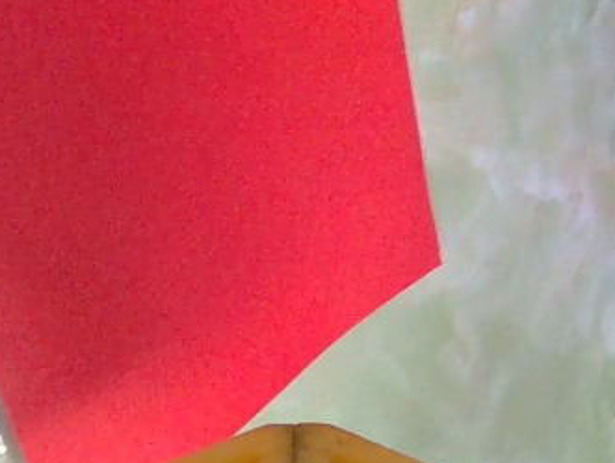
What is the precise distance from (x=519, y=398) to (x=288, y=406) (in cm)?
8.6

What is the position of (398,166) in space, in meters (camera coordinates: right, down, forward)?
(0.019, -0.014, 0.154)

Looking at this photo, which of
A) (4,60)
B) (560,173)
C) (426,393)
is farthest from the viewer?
(560,173)

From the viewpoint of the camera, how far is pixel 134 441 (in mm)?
122

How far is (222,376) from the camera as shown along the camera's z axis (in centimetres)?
13.2

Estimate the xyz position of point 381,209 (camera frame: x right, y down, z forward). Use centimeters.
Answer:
(1.5, -0.5, 15.3)

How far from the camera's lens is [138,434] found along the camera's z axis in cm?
12.2

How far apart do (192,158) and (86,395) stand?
4.1 cm

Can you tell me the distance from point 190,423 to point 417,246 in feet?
0.208

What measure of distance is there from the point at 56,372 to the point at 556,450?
164 mm

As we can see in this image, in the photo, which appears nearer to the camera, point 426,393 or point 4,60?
point 4,60

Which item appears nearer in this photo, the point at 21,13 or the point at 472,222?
the point at 21,13

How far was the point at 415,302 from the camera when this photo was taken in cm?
16.6

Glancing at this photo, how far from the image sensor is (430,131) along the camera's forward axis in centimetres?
16.0

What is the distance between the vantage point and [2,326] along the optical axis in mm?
104

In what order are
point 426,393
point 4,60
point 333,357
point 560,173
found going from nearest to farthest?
point 4,60
point 333,357
point 426,393
point 560,173

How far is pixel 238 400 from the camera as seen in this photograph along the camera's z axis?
0.445 feet

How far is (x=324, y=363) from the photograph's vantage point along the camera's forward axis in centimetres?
14.9

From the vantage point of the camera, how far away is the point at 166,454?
0.127 metres

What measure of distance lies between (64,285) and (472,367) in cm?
11.2

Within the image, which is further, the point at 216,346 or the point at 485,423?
the point at 485,423

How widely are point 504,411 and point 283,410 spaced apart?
8.1cm

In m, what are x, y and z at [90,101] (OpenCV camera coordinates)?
(-0.032, -0.019, 0.106)
